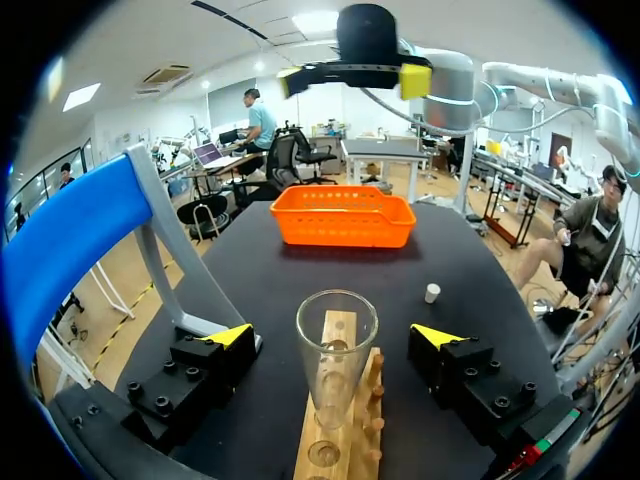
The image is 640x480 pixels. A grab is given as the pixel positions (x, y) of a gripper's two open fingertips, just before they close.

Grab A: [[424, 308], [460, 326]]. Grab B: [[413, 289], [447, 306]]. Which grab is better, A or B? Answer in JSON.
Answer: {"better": "B", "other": "misses"}

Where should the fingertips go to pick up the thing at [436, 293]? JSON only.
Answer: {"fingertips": [[419, 293], [441, 302]]}

